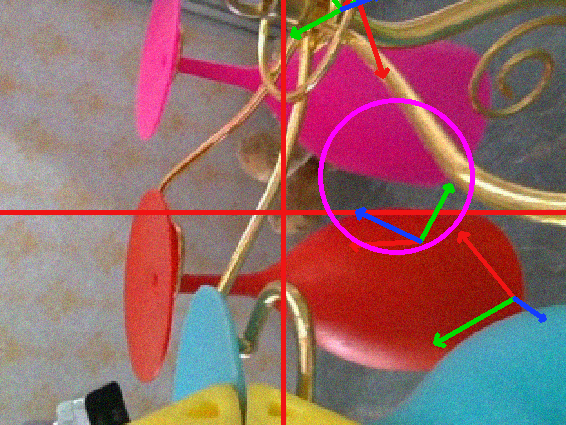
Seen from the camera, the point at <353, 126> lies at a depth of 27 centimetres.
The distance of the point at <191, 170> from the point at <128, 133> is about 11 centimetres.
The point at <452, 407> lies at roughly 13 centimetres from the camera.
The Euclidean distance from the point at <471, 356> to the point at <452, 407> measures 2 centimetres.
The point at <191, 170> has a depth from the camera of 77 centimetres.
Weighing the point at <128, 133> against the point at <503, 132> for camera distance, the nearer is the point at <503, 132>.
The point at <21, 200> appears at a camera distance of 66 centimetres.
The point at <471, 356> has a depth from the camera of 14 centimetres.
